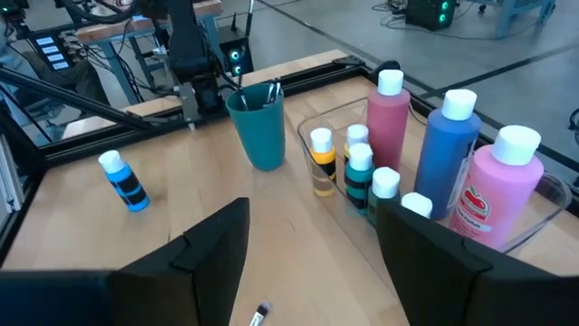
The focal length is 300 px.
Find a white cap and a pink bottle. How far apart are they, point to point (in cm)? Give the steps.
White cap: at (517, 140), depth ≈ 22.8 cm
Pink bottle: at (505, 172), depth ≈ 23.7 cm
Difference in the image plane ≈ 2.5 cm
Depth difference = 23.7 - 22.8 = 0.9 cm
Straight-line distance = √(difference in the image plane² + depth difference²) = √(2.5² + 0.9²) = 2.7 cm
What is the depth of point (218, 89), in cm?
62.6
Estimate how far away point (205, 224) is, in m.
0.082
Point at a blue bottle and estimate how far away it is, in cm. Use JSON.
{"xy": [121, 177], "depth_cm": 41.4}
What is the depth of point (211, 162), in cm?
52.7
